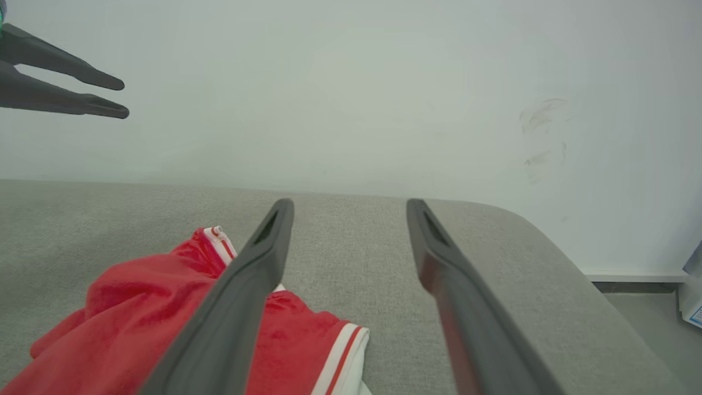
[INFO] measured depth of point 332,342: 21.4cm
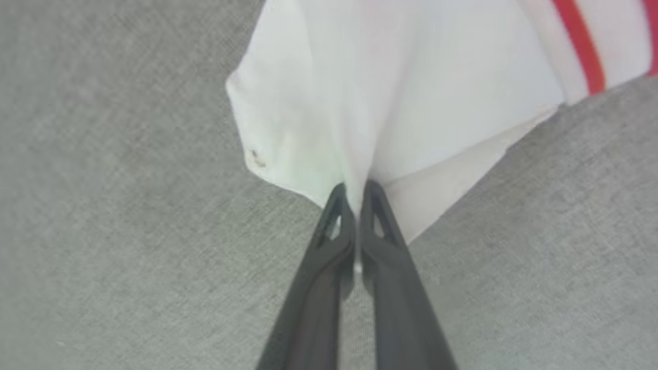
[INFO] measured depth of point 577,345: 13.0cm
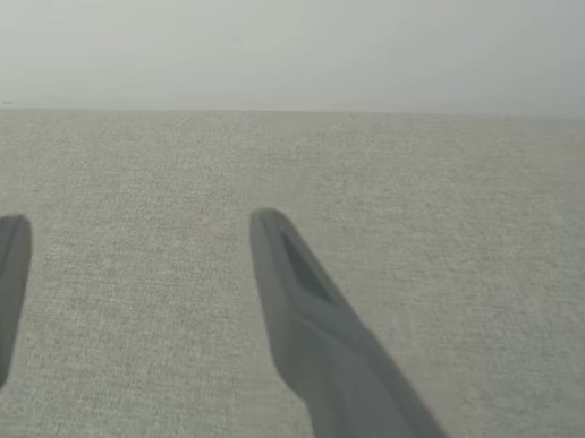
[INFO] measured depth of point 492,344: 24.0cm
